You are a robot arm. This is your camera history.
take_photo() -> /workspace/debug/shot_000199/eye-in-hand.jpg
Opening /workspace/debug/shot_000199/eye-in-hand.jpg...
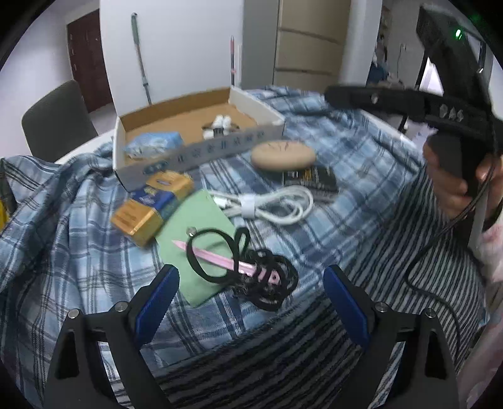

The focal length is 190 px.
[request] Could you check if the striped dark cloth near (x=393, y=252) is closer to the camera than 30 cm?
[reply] Yes
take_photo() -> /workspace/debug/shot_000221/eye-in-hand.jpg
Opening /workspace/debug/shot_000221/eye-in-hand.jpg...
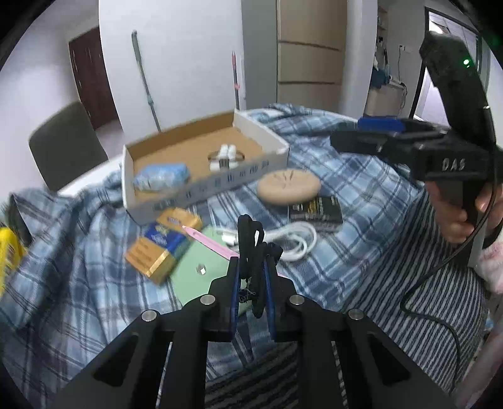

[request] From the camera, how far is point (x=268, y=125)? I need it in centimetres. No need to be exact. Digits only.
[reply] 39
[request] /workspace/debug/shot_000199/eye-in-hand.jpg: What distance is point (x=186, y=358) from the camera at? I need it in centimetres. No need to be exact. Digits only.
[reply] 11
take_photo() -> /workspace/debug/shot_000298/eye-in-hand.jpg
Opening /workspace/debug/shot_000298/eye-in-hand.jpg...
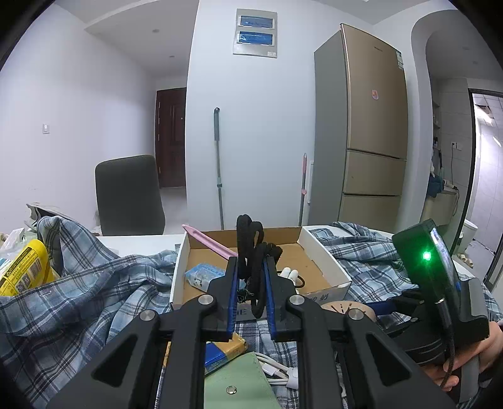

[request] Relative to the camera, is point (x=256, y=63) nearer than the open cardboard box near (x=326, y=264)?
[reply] No
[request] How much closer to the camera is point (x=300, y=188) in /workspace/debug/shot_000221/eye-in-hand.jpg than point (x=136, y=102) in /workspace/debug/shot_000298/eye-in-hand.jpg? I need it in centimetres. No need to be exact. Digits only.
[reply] 223
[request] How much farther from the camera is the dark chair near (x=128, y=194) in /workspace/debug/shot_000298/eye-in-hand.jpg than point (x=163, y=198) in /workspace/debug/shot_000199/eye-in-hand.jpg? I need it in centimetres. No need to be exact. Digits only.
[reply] 68
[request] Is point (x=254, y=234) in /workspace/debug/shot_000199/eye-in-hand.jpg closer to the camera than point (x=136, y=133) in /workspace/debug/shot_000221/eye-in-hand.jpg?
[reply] Yes
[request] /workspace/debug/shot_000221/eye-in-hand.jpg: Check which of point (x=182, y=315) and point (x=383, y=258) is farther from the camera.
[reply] point (x=383, y=258)
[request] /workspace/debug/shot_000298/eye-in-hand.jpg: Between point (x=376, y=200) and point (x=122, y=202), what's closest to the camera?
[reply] point (x=122, y=202)
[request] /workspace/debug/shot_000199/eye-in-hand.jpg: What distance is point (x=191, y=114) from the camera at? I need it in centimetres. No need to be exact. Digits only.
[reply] 33
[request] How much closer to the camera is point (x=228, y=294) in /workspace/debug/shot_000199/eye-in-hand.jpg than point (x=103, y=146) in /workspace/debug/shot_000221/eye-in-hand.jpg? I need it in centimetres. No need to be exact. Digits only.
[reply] 204
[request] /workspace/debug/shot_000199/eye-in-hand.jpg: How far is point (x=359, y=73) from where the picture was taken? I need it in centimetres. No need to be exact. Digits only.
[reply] 109
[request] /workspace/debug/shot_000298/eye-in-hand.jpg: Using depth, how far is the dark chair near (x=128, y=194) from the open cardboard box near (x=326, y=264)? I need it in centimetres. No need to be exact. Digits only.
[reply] 96
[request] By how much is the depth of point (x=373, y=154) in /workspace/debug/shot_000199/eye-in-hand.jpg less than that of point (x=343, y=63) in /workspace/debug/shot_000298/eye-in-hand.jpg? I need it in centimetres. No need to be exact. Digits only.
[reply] 48
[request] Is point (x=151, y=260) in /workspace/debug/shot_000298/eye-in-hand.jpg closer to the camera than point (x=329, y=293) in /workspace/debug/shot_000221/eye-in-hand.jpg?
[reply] No
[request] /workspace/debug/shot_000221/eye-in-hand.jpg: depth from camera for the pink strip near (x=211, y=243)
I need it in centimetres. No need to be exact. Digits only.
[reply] 18
